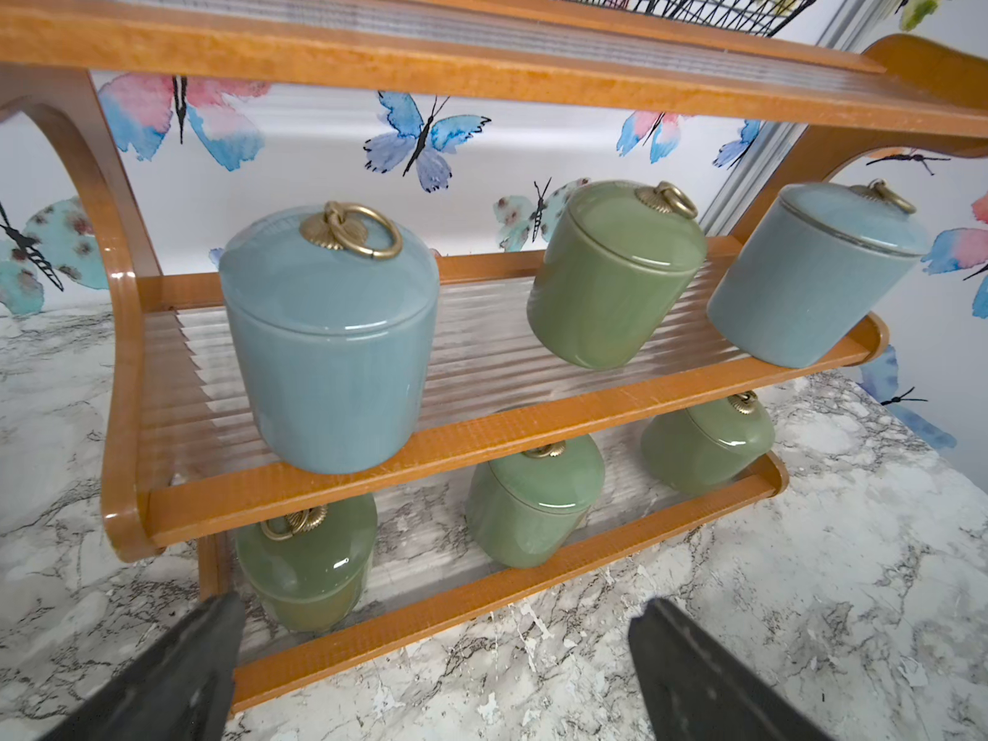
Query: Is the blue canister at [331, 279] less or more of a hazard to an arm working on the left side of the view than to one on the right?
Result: more
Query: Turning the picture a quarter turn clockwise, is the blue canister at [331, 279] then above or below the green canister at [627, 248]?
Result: above
